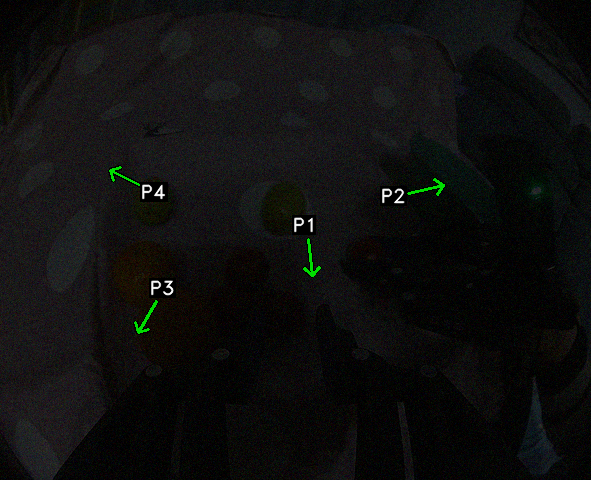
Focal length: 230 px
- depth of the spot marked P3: 8.9 cm.
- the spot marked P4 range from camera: 14.7 cm.
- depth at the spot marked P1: 17.3 cm.
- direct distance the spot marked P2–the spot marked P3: 24.9 cm.
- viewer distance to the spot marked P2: 16.8 cm.
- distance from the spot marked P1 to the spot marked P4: 20.4 cm.
